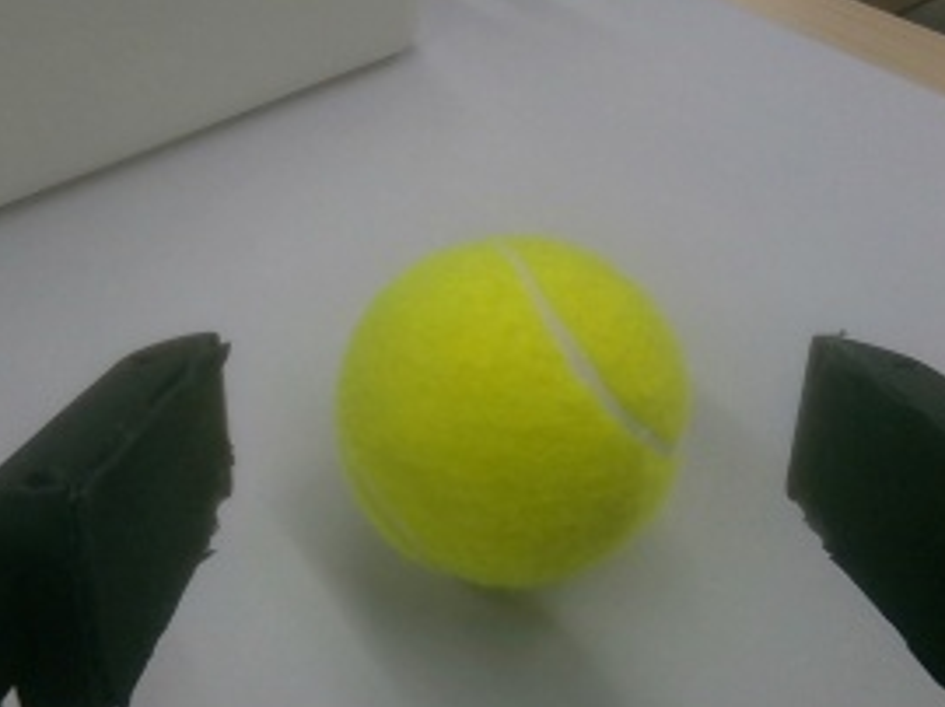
- To grasp the ball, what opening width is needed? Roughly is fine. Tell me briefly.
- About 0.06 m across.
